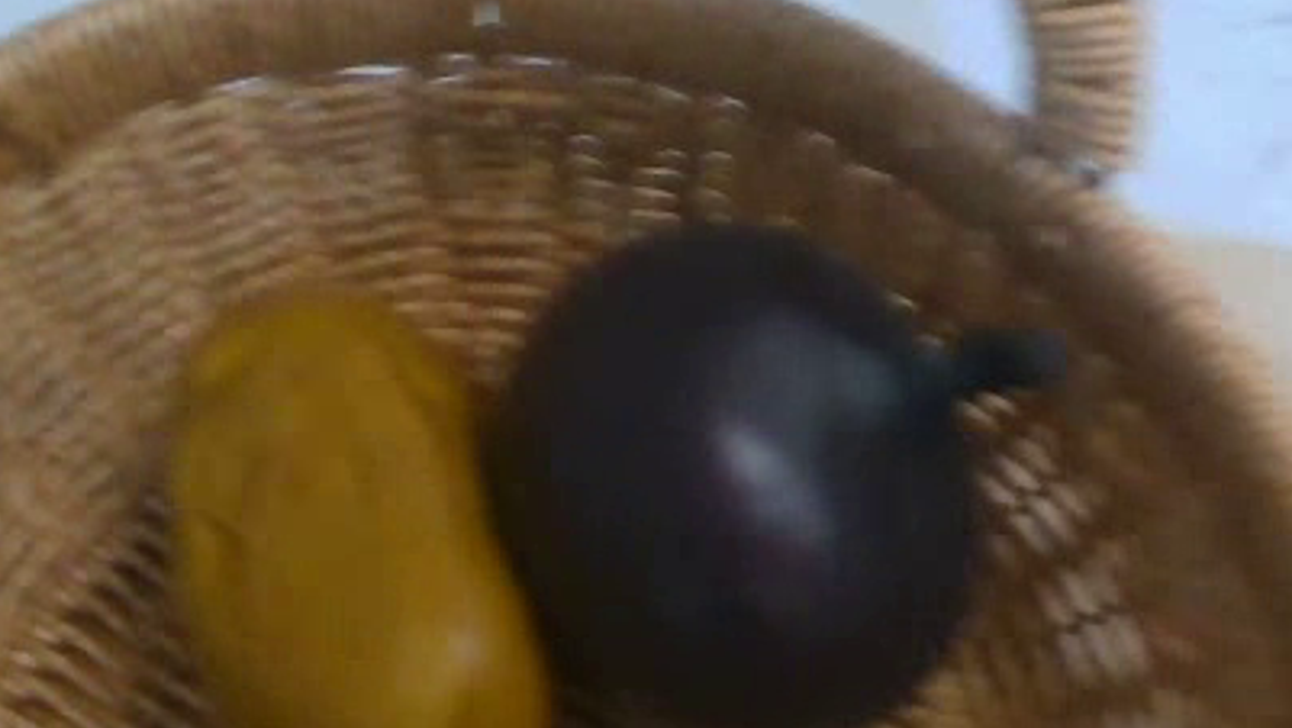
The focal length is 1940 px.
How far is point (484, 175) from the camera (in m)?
0.35
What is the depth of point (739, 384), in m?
0.27
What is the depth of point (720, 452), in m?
0.27
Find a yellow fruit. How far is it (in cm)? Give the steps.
Position in the image: (343, 571)
Edge pixels: (184, 619), (494, 534)
Size in pixels = sqrt((494 - 184)^2 + (619 - 534)^2) = 321 px
Actual size ≈ 4.8 cm
Distance = focal length * actual size / size in pixels = 1940 * 4.8 / 321 = 29.0 cm
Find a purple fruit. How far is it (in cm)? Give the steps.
Position in the image: (742, 488)
Edge pixels: (503, 385), (973, 571)
Size in pixels = sqrt((973 - 503)^2 + (571 - 385)^2) = 505 px
Actual size ≈ 7.5 cm
Distance = focal length * actual size / size in pixels = 1940 * 7.5 / 505 = 28.8 cm
